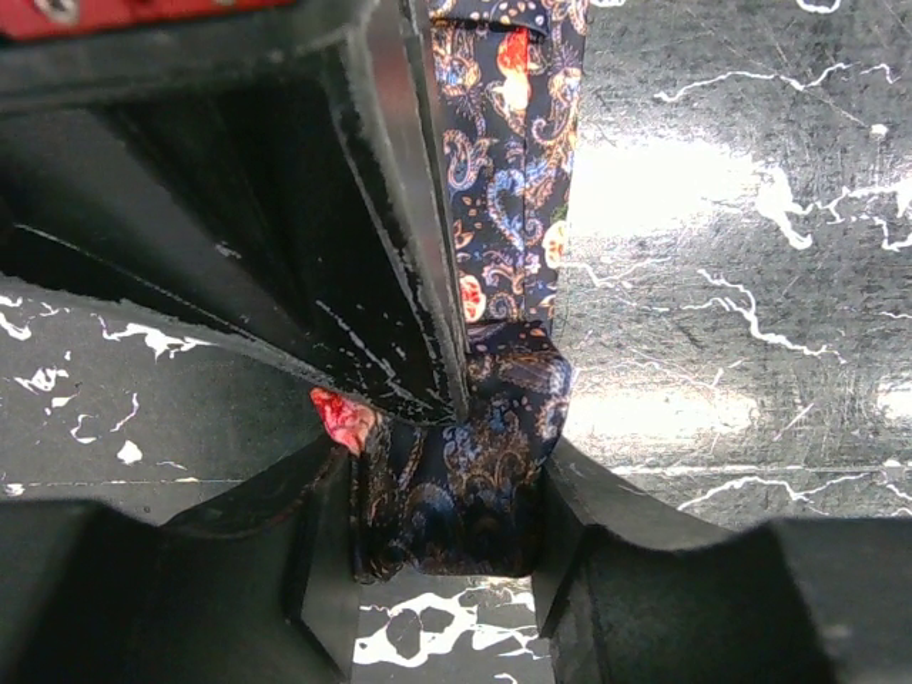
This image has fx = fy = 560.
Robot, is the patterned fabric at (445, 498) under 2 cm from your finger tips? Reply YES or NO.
NO
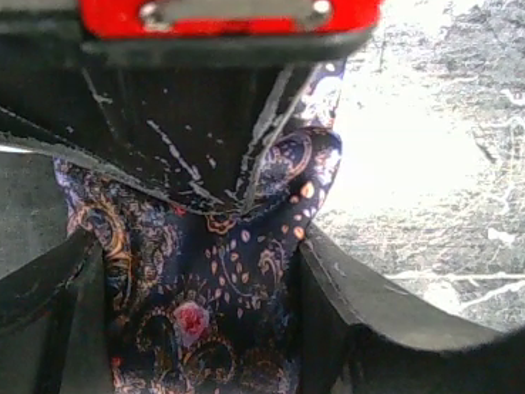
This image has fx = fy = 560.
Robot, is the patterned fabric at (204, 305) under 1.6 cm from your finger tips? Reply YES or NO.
NO
